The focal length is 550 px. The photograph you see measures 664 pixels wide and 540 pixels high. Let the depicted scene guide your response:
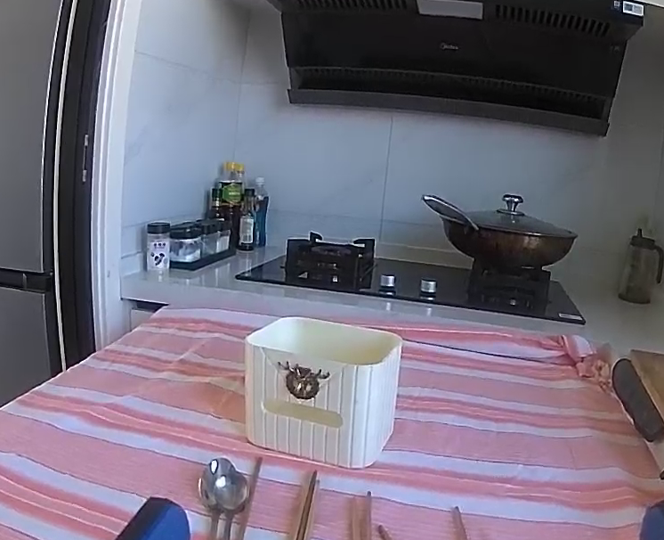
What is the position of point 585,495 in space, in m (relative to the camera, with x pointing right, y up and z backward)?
(0.271, -0.242, -0.510)

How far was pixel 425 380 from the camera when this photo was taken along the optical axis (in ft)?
2.735

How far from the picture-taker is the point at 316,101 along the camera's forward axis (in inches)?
59.65

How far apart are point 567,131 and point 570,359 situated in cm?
78.8

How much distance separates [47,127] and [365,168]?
0.891m

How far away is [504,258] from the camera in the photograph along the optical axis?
1.146m

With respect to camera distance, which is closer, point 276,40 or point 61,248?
point 61,248

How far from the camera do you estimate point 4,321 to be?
123.6 centimetres

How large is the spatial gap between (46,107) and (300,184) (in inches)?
31.20

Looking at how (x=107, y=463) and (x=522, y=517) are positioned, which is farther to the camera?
(x=107, y=463)

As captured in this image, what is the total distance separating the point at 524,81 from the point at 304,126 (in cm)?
65.5

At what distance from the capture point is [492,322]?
989 mm

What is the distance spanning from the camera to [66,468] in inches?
20.73

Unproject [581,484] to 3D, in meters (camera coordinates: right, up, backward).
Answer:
(0.277, -0.238, -0.533)

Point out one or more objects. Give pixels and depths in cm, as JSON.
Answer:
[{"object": "spoons", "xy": [224, 493], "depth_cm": 49.0}]

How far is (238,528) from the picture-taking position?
18.05 inches

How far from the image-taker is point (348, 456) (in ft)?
1.878

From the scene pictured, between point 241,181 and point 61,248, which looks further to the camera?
point 241,181
